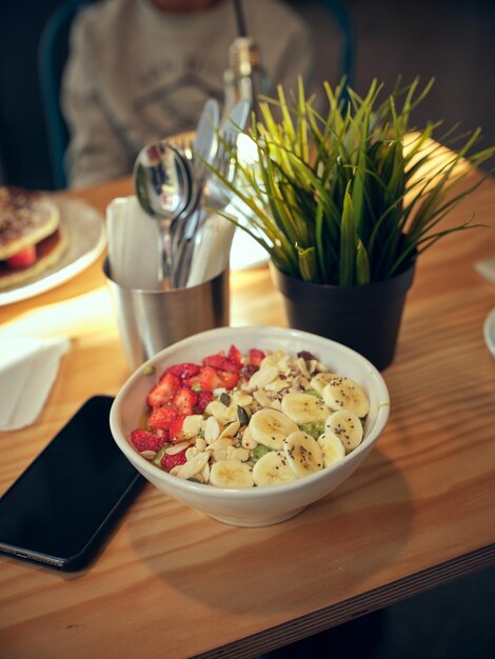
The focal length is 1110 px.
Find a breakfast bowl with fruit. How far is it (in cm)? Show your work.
Pixel: (251, 421)
Edges: (112, 432), (388, 411)
Span in the image = sqrt((388 - 112)^2 + (432 - 411)^2) = 277 px
Physical span ≈ 17.3 cm
Depth = focal length * physical span / span in the image = 1110 * 17.3 / 277 = 69.3 cm
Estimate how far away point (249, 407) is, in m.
0.704
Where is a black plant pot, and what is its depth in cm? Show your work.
Pixel: (349, 312)
Edges: (283, 298), (399, 323)
Span in the image = sqrt((399 - 283)^2 + (323 - 298)^2) = 119 px
Physical span ≈ 8.3 cm
Depth = focal length * physical span / span in the image = 1110 * 8.3 / 119 = 77.4 cm
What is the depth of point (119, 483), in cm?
70.8
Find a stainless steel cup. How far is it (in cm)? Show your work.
Pixel: (166, 314)
Edges: (118, 324), (229, 300)
Span in the image = sqrt((229 - 118)^2 + (324 - 300)^2) = 114 px
Physical span ≈ 8.0 cm
Depth = focal length * physical span / span in the image = 1110 * 8.0 / 114 = 77.9 cm
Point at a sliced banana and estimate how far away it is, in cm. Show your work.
Pixel: (304, 407)
Edges: (281, 403), (329, 413)
Span in the image = sqrt((329 - 281)^2 + (413 - 403)^2) = 49 px
Physical span ≈ 3.0 cm
Depth = focal length * physical span / span in the image = 1110 * 3.0 / 49 = 68.0 cm
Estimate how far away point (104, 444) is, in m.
0.741
